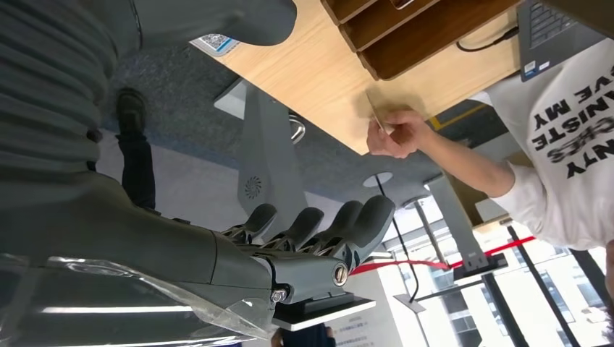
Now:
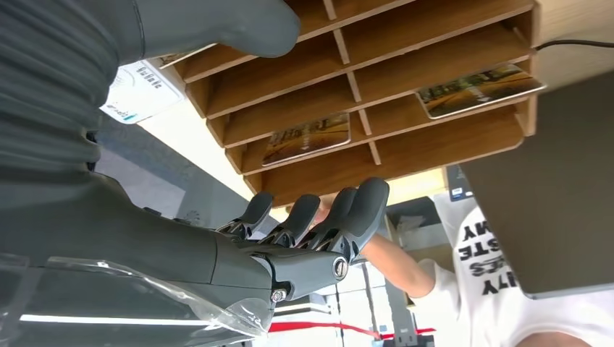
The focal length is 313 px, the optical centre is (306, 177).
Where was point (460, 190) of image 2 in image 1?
[534, 64]
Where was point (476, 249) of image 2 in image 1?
[550, 135]
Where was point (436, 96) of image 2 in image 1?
out of view
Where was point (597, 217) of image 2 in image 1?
out of view
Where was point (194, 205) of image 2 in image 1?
[252, 172]
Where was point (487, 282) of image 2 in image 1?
[570, 164]
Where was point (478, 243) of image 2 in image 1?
[552, 129]
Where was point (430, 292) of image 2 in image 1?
[512, 187]
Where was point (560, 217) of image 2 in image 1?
out of view
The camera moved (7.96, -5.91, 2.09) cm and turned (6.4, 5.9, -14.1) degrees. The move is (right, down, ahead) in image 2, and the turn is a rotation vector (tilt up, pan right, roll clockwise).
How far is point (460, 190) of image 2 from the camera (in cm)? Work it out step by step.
Match in image 1: (534, 64)
Lens distortion: small
With the camera's turn undone = (534, 64) rotated by (-6.4, -5.9, 14.1) degrees = (498, 157)
Parallax in x = 498 - 460 = 38 px
Pixels from centre = 498 - 306 = 192 px
Depth = (focal length * move right - pixels from centre * move ahead) / parallax = (313 * 7.96 - 192 * 2.09) / 38 = (2491.48 - 401.28) / 38 = 2090.2 / 38 = 55.0 cm
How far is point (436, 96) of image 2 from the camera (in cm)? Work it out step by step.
Match in image 1: out of view, so can't triangulate
Depth by eye ≈ 17.3 cm
